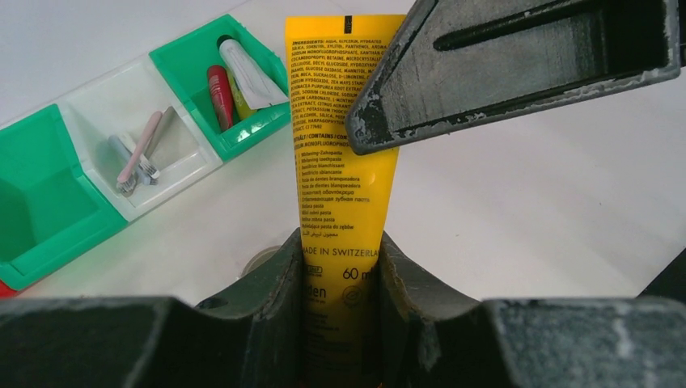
* **nearer the camera, point column 54, row 208 or point column 356, row 137:** point column 356, row 137
* **farther from lens, point column 79, row 141 or point column 340, row 79:** point column 79, row 141
* **distance from camera to point column 566, row 136:** 39.9 centimeters
